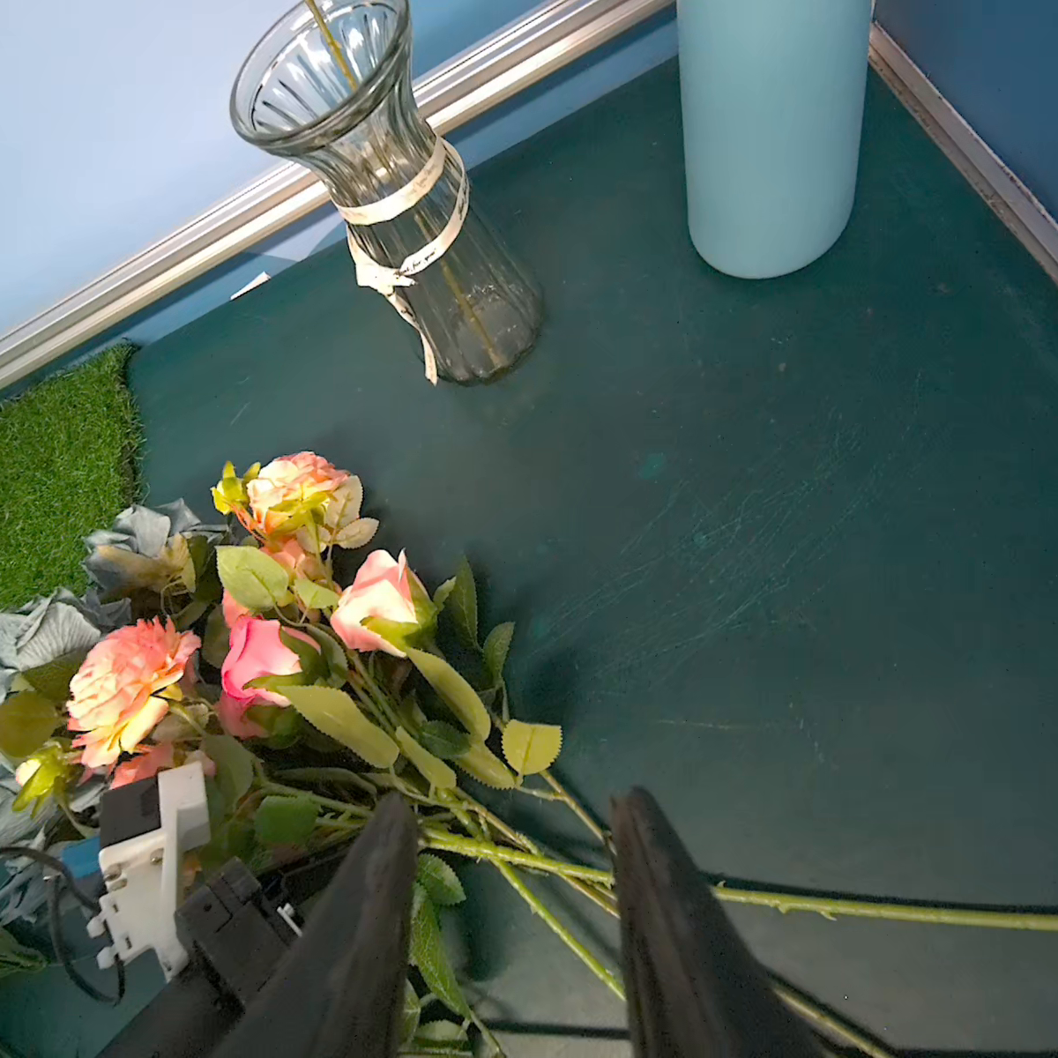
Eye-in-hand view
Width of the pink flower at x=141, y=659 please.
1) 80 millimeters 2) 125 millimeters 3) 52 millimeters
3)

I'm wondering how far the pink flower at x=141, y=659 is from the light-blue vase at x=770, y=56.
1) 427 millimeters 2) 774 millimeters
1)

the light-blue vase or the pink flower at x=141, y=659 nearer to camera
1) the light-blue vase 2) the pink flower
1)

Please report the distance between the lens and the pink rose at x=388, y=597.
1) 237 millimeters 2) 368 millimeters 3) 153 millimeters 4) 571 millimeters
2)

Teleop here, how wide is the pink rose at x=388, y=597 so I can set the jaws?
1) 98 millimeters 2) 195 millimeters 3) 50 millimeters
3)

